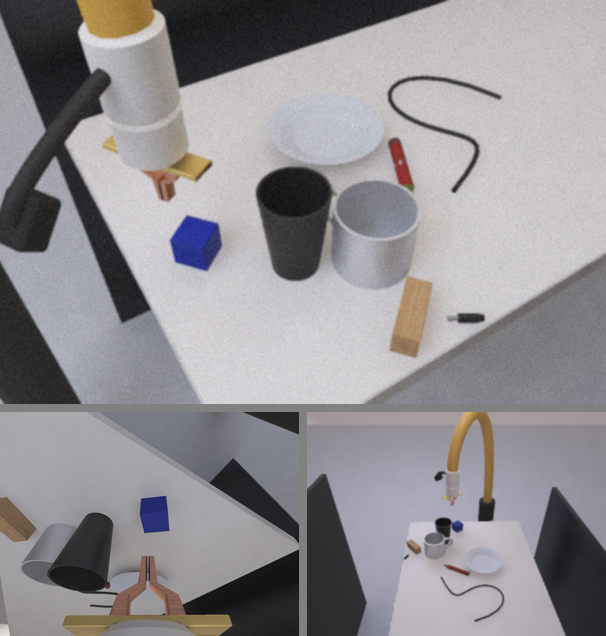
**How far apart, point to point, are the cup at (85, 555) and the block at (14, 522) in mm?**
153 mm

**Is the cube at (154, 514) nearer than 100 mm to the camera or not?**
No

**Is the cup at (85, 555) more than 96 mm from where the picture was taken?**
Yes

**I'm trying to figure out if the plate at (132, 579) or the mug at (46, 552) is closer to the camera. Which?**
The mug

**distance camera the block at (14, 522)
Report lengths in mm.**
247 mm

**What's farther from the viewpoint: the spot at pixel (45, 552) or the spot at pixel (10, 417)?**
The spot at pixel (45, 552)

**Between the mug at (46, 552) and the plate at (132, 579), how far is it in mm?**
235 mm

